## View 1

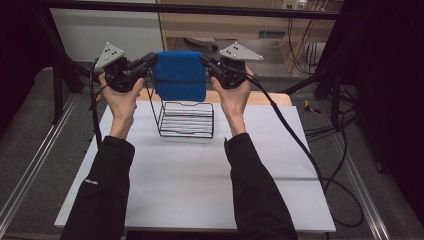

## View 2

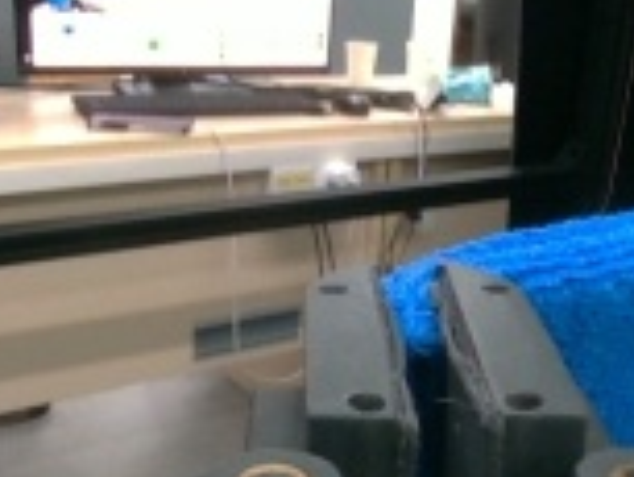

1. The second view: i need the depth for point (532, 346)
0.09 m
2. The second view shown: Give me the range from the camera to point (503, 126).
1.75 m
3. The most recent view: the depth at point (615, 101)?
1.40 m
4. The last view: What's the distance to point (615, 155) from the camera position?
1.42 m
